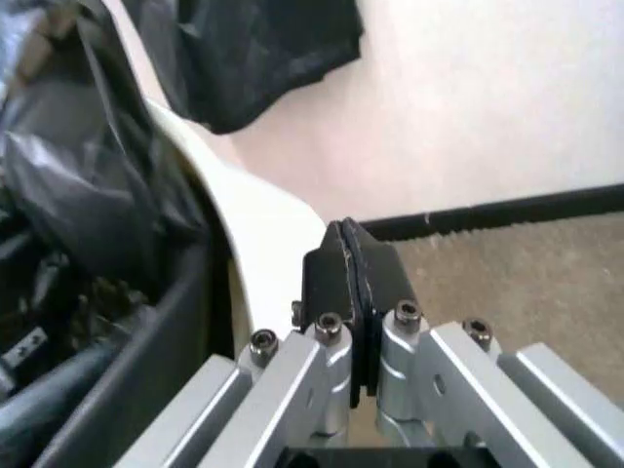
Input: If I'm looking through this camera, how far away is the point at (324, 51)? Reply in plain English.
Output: Its depth is about 0.414 metres.
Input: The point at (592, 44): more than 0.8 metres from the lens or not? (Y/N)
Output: N.
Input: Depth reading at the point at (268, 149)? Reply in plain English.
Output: It's roughly 0.588 metres from the lens.
